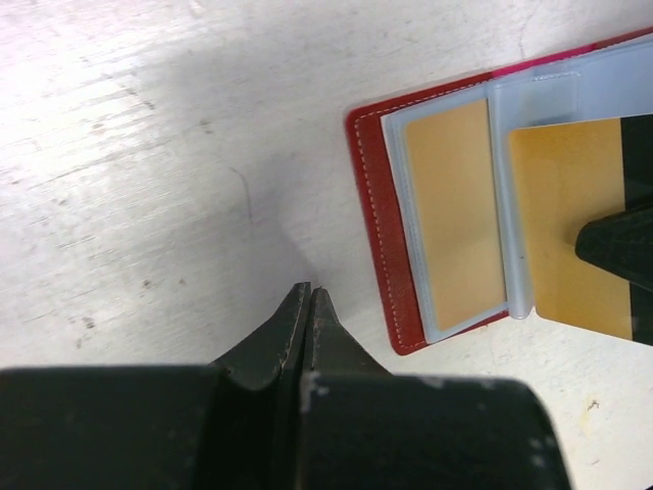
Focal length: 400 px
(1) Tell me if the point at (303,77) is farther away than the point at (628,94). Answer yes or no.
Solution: No.
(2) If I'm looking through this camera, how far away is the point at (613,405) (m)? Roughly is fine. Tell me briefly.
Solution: Maybe 0.23 m.
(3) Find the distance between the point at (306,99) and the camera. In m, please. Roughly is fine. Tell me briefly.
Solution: Somewhere near 0.13 m.
